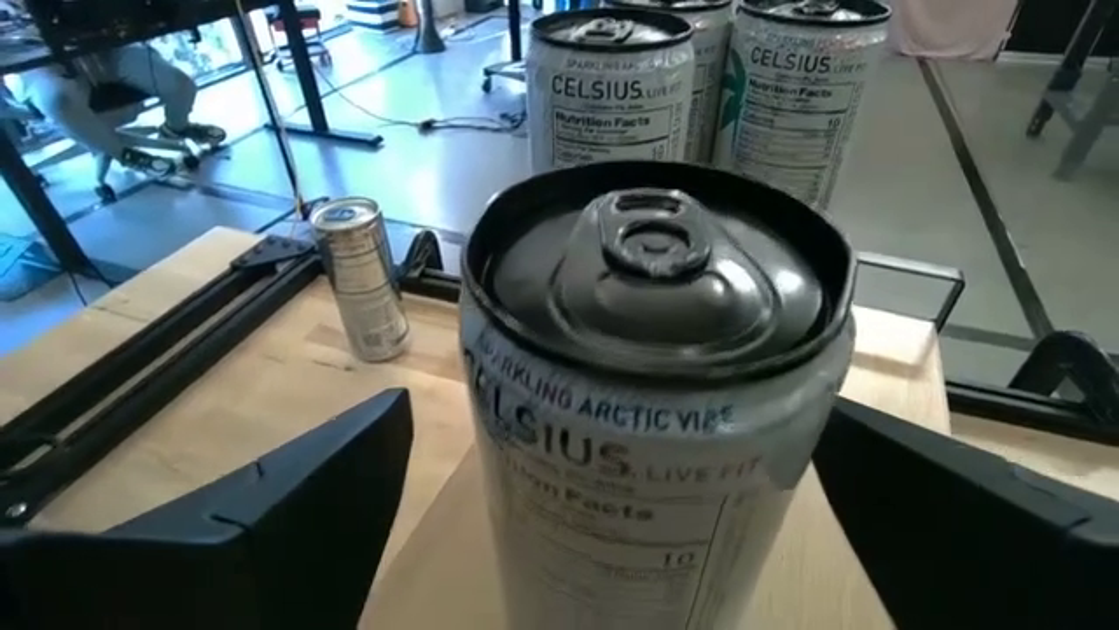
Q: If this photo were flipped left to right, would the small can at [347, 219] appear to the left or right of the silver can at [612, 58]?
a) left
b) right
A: b
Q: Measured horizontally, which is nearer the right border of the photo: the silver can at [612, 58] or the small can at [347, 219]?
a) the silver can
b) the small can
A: a
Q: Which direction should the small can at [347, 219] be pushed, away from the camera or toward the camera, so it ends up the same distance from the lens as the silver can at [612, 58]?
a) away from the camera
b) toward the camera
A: b
